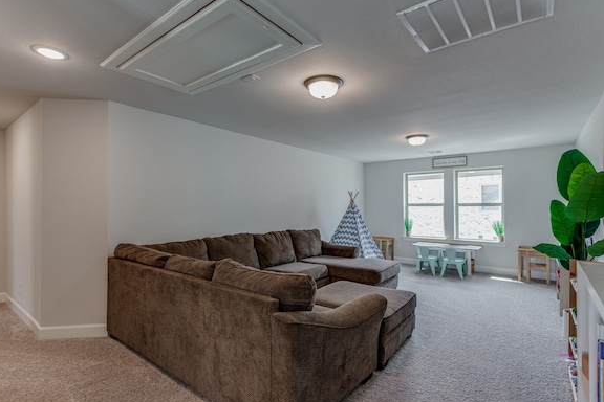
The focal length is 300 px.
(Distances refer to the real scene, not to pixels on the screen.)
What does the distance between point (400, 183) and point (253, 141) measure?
370 centimetres

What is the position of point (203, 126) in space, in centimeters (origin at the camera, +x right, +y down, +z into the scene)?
(-127, -97, 393)

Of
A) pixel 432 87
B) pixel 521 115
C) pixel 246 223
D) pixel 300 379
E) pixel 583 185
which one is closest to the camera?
pixel 300 379

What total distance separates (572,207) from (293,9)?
7.73ft

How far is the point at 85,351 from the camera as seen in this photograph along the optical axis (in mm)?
2683

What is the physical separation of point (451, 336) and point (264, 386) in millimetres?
2184

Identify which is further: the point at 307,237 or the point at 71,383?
the point at 307,237

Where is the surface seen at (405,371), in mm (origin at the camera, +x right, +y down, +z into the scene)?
(814, 1343, 2367)

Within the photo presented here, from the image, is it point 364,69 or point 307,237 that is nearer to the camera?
point 364,69

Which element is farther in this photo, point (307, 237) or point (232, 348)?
point (307, 237)

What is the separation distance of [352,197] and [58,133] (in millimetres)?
5272

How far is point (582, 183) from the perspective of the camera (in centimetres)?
214

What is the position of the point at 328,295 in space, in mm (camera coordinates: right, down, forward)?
(250, 890, 2826)

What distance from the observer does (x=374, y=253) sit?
18.1 ft

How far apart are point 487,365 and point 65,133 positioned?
4.36 meters

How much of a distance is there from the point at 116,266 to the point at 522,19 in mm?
3558

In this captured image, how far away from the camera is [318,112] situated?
3.36 m

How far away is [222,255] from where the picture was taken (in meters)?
3.67

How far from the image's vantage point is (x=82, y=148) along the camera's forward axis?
3024 mm

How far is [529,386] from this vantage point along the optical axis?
2157 millimetres

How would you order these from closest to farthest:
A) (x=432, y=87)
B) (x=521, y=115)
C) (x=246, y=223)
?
(x=432, y=87), (x=521, y=115), (x=246, y=223)

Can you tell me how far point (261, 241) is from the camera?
167 inches

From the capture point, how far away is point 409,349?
8.96 ft
